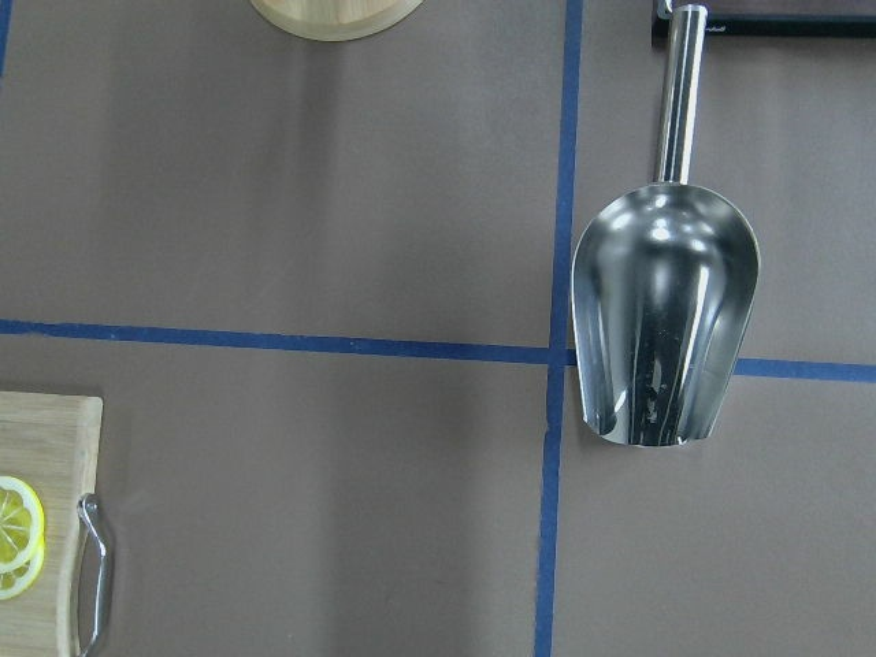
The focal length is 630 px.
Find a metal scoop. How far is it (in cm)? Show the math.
Location: (667, 260)
Edges: (601, 212), (756, 244)
Size in pixels = sqrt((756 - 601)**2 + (244 - 212)**2) = 158 px
True size ~ 8.1 cm
Depth = focal length * true size / size in pixels = 630 * 8.1 / 158 = 32.3 cm
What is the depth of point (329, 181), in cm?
40.9
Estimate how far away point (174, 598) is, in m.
0.40
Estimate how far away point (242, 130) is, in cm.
42.0
